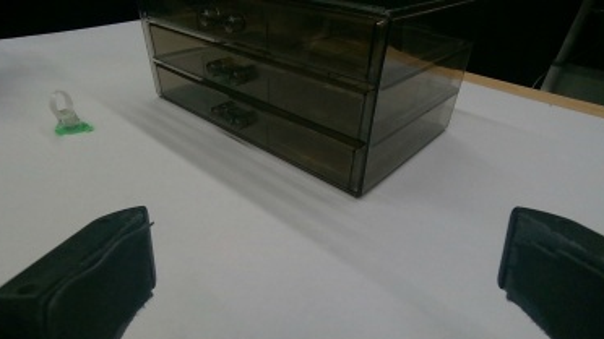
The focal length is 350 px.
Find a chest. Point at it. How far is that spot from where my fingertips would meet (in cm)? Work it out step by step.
Where the fingertips would meet: pixel (322, 215), depth ≈ 11.2 cm
Chest: pixel (301, 83), depth ≈ 21.1 cm
Ahead = object depth - fingertip depth = 21.1 - 11.2 = 9.9 cm
Right of the fingertips ≈ -0.5 cm
Down from the fingertips ≈ -7.3 cm
Total distance = √(ahead² + right² + down²) = √(9.9² + (-0.5)² + (-7.3)²) = 12.3 cm
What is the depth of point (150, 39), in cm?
30.5
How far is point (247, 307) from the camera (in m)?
0.156
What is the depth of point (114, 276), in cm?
6.9
